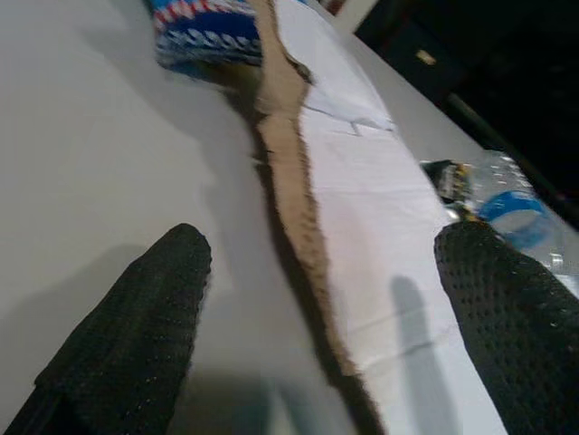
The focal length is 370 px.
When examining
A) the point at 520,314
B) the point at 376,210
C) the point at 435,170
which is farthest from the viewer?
the point at 435,170

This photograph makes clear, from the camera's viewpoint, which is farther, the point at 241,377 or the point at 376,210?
the point at 376,210

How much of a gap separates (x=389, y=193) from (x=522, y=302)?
3.82 inches

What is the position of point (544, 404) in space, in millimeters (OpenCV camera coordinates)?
(42, 31, 60)

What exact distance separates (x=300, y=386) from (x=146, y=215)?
63mm

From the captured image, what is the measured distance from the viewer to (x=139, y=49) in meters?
0.150

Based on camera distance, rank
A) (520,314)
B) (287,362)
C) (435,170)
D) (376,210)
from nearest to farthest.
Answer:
(520,314)
(287,362)
(376,210)
(435,170)

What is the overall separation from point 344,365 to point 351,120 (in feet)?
0.390

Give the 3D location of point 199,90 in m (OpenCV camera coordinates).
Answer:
(-0.039, -0.055, 0.158)

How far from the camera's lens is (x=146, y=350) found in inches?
2.49

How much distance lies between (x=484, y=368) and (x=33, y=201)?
0.108m

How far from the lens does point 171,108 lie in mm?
139

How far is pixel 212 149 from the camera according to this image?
0.137 metres

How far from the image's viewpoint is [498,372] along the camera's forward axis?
0.072m

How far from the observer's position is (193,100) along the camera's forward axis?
5.91 inches

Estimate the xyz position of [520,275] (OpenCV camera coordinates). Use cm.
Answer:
(4.5, 1.1, 7.1)

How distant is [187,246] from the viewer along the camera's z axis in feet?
0.284

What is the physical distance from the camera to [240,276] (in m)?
0.107

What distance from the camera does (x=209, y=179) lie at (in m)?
0.126

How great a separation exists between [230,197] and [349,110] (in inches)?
3.30

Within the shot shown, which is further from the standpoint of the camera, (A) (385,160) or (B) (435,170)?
(B) (435,170)

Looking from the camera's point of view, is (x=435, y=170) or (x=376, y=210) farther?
(x=435, y=170)
